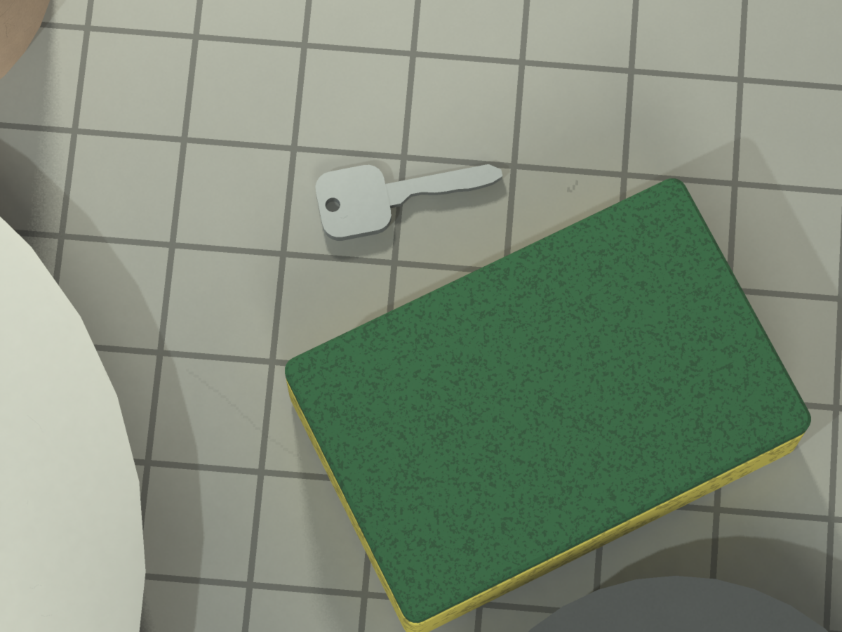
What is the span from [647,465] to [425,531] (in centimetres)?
5.8

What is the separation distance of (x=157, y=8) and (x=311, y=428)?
0.439 feet

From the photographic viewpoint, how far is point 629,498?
2.161 feet

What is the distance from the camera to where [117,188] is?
0.71m

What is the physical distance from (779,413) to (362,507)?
0.351 ft

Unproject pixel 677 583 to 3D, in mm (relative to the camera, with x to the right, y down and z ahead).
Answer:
(64, 66, 658)

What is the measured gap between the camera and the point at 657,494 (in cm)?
65.9

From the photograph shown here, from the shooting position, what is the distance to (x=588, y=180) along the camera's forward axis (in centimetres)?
71.1

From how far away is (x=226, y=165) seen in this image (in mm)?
712

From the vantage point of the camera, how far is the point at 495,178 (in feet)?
2.32

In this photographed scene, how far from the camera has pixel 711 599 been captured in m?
0.66

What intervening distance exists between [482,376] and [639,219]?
58 millimetres

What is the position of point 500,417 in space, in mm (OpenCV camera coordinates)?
(20, 25, 664)

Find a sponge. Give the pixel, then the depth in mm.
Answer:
[545,405], 665 mm

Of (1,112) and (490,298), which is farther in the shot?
(1,112)

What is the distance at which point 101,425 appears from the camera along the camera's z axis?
2.207 feet
